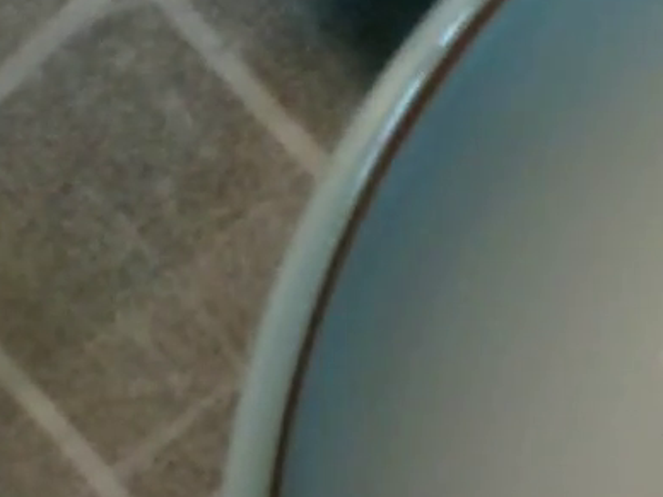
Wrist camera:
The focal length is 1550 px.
pixel [651, 111] depth estimate = 15.2 cm
estimated depth of pixel [31, 494] = 15.8 cm
pixel [9, 393] depth from viewpoint = 15.7 cm
viewer distance to pixel [660, 45] = 15.0 cm
pixel [421, 116] distance from lens = 14.0 cm
pixel [103, 224] distance from lens = 15.7 cm
